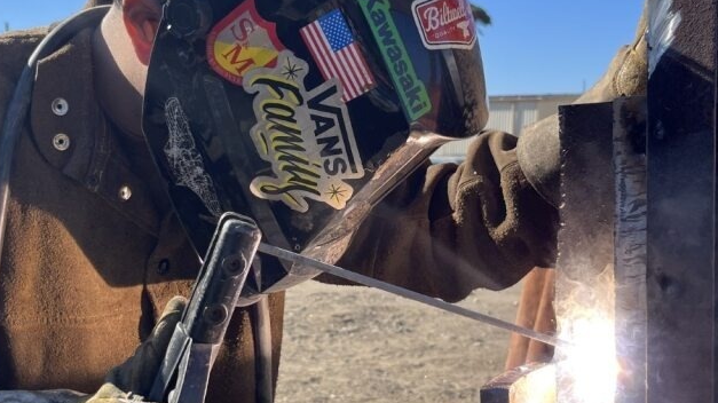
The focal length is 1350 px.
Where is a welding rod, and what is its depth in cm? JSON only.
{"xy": [410, 293], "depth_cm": 105.9}
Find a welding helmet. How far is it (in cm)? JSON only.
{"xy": [299, 52], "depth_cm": 110.7}
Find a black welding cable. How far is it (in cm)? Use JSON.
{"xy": [1, 189], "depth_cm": 111.5}
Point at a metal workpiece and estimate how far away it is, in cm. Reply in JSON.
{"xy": [592, 333], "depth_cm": 91.8}
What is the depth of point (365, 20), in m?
1.10
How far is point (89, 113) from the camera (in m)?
1.17
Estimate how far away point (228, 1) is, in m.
1.11
